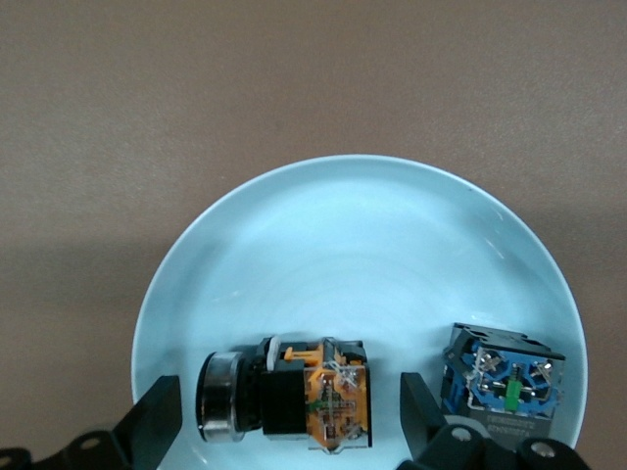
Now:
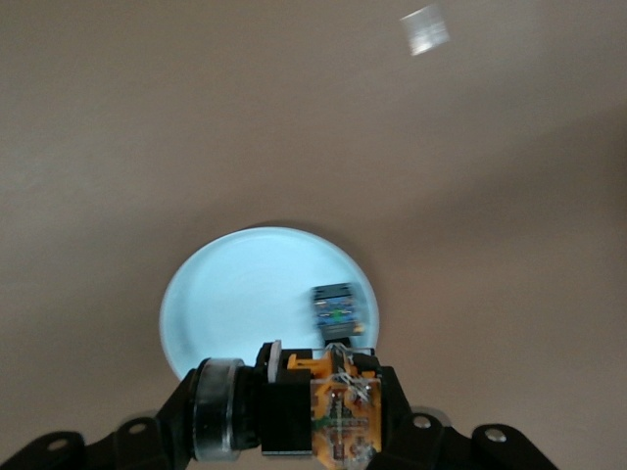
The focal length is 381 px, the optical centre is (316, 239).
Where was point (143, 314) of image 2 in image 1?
[120, 281]
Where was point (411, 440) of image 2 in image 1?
on the gripper
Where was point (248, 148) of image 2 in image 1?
[417, 20]
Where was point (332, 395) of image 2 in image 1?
moved
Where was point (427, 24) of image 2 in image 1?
out of view
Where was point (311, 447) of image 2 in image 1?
moved
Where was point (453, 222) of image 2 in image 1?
out of view
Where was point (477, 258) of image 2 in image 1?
out of view
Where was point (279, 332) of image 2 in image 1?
hidden
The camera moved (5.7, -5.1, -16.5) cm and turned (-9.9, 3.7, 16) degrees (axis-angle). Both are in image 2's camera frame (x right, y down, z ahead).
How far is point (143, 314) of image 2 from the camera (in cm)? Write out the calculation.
Match in image 1: (120, 281)
Lens distortion: small
Without the rotation = (120, 281) rotated by (9.9, -3.7, -16) degrees = (102, 273)
Disparity in x = 102 - 143 = -41 px
Pixels from centre = 102 - 316 = -214 px
Depth = (focal length * move right - pixels from centre * move ahead) / disparity = (381 * 5.7 - (-214) * (-16.5)) / (-41) = (2171.7 - 3531) / (-41) = -1359.3 / (-41) = 33.2 cm
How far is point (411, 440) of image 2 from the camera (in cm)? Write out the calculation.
Match in image 1: it moves with the camera, so can't triangulate
Estimated depth ≈ 10.3 cm
